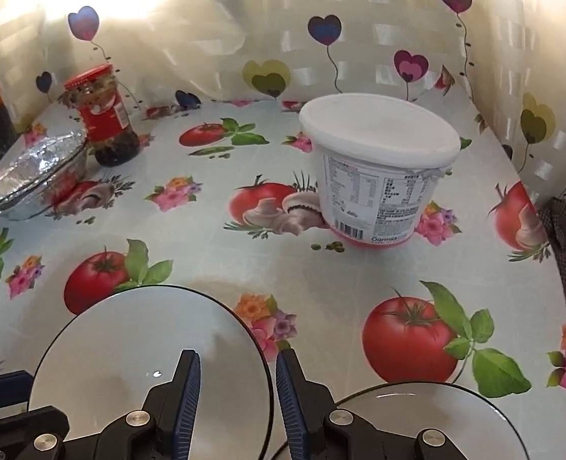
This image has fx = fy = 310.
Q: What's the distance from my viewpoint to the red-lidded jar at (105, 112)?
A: Roughly 32.0 cm from the viewpoint.
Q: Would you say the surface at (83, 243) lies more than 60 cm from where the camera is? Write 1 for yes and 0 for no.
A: 0
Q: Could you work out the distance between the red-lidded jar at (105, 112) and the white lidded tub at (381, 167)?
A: Roughly 32.5 cm.
